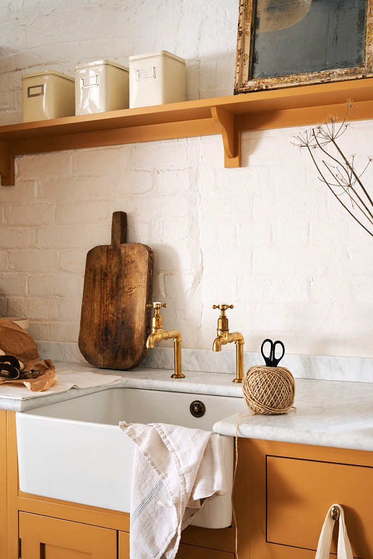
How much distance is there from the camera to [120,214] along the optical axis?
211 centimetres

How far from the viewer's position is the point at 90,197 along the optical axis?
7.25 ft

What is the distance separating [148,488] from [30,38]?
1804 millimetres

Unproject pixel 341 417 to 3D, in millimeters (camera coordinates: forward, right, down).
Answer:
(1354, 347, 310)

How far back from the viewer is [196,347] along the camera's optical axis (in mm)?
2037

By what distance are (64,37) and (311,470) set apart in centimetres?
180

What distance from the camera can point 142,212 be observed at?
212 cm

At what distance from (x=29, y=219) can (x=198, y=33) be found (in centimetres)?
93

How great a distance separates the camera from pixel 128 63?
211 cm

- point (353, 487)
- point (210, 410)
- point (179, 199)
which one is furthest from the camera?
point (179, 199)

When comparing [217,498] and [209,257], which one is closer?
[217,498]

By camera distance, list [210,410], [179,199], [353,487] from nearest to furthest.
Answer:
[353,487] < [210,410] < [179,199]

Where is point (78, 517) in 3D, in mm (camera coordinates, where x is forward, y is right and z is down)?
(1439, -258, 568)

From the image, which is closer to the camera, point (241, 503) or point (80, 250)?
point (241, 503)

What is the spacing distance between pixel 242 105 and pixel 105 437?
105cm

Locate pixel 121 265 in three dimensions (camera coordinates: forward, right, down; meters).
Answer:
(2.09, -0.23, -0.05)

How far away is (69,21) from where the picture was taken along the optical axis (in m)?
2.25

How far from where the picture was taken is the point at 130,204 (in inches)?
84.3

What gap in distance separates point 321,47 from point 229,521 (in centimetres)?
130

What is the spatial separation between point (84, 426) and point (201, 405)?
1.49 ft

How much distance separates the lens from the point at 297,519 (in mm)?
1254

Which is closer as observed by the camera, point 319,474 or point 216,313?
point 319,474

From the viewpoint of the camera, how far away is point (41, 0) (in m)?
2.30
